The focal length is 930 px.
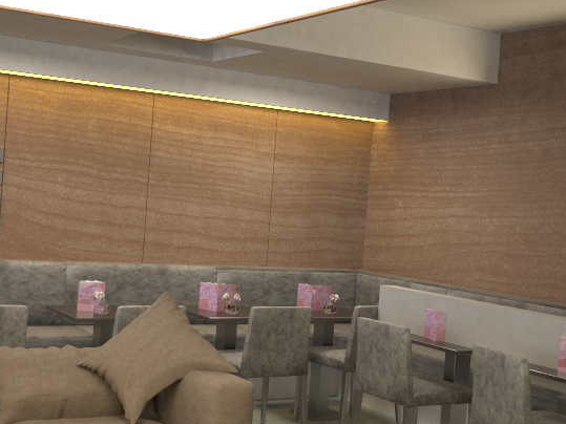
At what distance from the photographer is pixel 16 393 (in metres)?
3.55

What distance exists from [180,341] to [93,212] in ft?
7.97

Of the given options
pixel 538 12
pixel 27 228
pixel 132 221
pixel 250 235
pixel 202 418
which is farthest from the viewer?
pixel 250 235

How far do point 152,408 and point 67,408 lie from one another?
0.38 meters

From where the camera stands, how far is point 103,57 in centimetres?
575

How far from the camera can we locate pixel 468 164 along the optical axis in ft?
20.3

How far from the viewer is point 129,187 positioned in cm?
608

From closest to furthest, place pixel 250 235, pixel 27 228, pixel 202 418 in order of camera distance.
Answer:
pixel 202 418 < pixel 27 228 < pixel 250 235

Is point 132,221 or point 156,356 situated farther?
point 132,221

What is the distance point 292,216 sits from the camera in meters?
6.77

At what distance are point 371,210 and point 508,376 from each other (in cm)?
329

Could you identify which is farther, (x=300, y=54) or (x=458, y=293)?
(x=458, y=293)

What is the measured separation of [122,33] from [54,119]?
1012 millimetres

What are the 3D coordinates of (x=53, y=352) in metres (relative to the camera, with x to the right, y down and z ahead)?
(-0.93, 0.57, 3.74)

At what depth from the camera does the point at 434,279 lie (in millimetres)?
6427

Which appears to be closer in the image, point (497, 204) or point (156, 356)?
point (156, 356)

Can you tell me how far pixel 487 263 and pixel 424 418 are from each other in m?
1.07

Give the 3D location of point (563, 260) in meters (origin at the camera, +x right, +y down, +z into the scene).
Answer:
(1.64, 0.29, 5.48)

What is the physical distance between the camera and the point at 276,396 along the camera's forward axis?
20.4 feet

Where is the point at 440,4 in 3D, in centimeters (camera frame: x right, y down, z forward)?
(89, -118, 528)

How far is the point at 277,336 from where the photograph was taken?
497cm

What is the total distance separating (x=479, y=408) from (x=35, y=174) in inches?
123

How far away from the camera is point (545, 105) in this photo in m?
5.66
